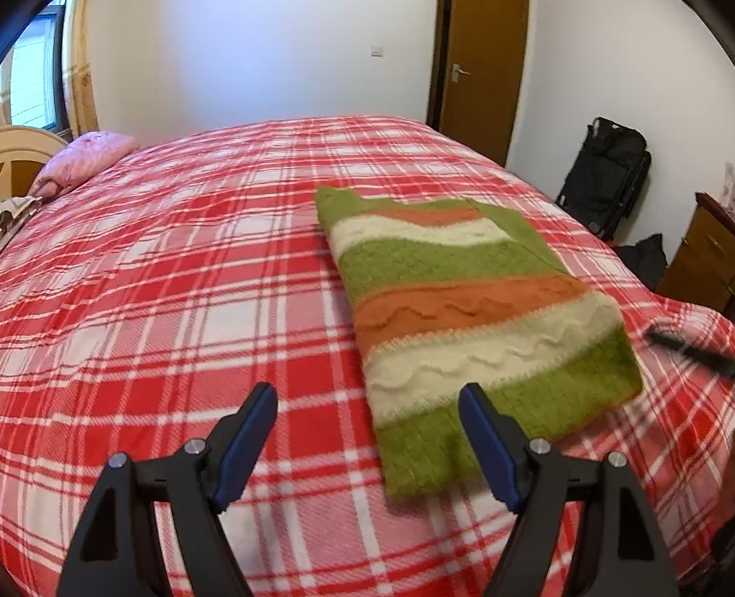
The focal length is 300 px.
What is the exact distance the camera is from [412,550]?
0.108 m

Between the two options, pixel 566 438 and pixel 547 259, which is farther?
pixel 547 259

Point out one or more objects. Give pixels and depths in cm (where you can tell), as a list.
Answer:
- pink pillow [86,164]
- door [481,68]: 166.9 cm
- striped knit sweater [476,318]: 17.3 cm
- bed [182,294]: 23.6 cm

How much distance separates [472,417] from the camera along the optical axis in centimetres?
9.7

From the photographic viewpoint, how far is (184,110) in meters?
1.490

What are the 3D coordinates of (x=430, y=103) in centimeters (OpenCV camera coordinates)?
(49.5, -155.1, 193.4)

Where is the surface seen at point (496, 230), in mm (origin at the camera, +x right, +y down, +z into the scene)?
(124, -67, 261)

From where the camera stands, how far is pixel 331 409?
17.0 cm

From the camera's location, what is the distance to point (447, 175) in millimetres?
500

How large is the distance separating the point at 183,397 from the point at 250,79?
2209 mm

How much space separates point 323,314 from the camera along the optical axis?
0.230m

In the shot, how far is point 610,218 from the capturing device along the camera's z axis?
1283 millimetres

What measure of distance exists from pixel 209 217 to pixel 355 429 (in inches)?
13.32

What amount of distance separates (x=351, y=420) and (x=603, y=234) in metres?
1.948

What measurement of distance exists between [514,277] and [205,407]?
238mm

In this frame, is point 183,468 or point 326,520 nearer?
point 183,468

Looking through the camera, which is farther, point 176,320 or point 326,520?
point 176,320

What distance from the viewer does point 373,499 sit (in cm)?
13.0
